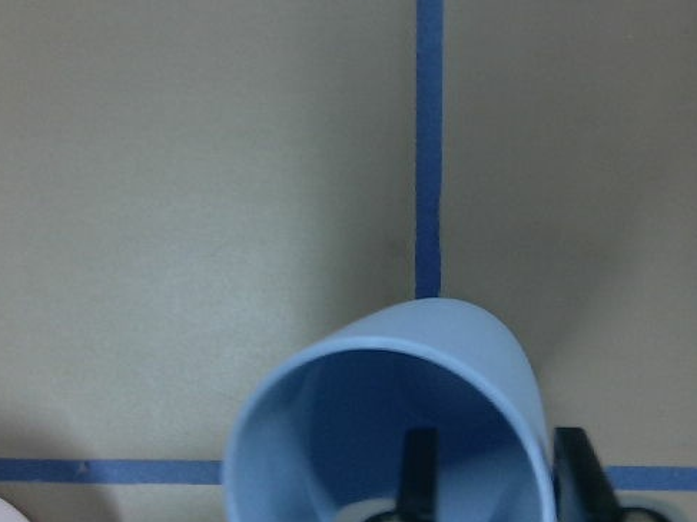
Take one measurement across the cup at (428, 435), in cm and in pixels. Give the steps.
True size ≈ 7.8 cm
Edge pixels: (232, 435), (547, 435)
Apparent size = 547 − 232 = 315 px
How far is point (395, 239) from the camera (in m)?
0.262
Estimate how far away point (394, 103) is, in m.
0.257
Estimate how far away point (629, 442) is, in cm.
26.6
